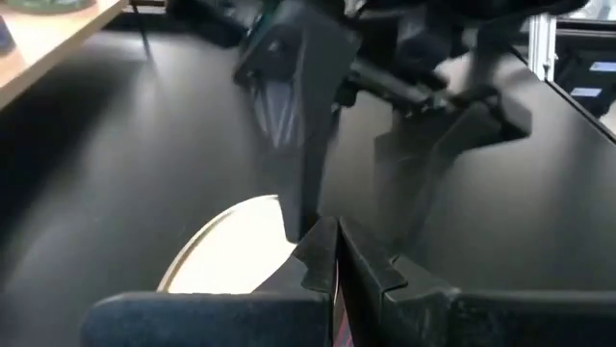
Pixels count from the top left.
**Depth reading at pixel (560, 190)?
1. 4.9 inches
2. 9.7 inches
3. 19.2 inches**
2

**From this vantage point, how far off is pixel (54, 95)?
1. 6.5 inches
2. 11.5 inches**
2

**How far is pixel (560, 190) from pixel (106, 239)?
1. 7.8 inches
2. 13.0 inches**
2

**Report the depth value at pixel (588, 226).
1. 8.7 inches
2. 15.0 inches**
1

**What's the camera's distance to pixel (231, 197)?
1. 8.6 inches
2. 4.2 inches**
1

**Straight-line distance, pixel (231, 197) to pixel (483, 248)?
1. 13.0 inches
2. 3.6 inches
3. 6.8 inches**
3

